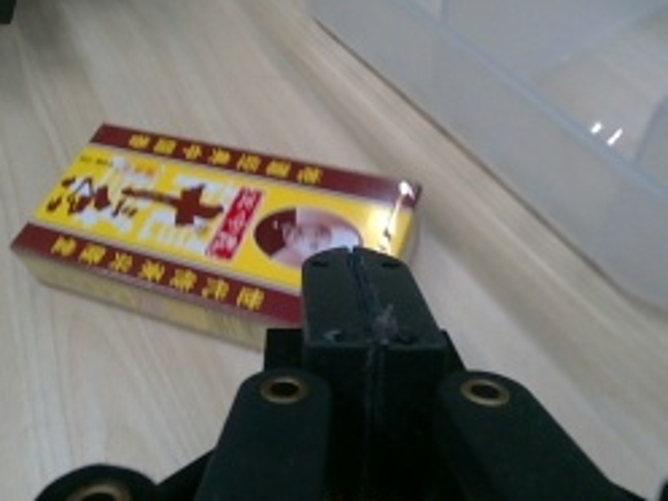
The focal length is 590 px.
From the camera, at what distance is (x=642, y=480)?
15.2 cm

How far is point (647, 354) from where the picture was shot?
171 mm

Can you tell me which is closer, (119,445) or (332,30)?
(119,445)

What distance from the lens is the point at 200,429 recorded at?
0.17m

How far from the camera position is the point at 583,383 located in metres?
0.17

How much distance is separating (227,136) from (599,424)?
16.4 cm

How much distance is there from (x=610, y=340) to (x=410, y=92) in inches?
4.33

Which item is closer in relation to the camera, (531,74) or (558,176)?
(558,176)

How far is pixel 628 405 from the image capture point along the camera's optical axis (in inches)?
6.43

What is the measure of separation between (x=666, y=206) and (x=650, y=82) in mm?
116

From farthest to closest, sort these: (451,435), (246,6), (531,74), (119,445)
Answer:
(246,6) → (531,74) → (119,445) → (451,435)

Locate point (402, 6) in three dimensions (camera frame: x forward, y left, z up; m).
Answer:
(0.185, -0.021, 0.076)

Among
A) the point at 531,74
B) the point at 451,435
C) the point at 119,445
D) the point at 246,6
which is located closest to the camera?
the point at 451,435

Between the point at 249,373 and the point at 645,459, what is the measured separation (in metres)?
0.11

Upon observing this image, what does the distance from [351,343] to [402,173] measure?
0.15 metres

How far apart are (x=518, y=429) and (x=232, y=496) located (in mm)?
31

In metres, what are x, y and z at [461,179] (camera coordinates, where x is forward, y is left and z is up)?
(0.212, -0.045, 0.025)

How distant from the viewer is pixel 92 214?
0.18 meters

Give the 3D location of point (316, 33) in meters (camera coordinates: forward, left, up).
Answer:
(0.267, 0.008, 0.099)

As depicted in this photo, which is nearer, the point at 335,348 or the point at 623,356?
the point at 335,348

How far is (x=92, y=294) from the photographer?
7.42 inches

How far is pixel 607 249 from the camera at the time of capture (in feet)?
0.56

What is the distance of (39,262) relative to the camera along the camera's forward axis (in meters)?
0.18
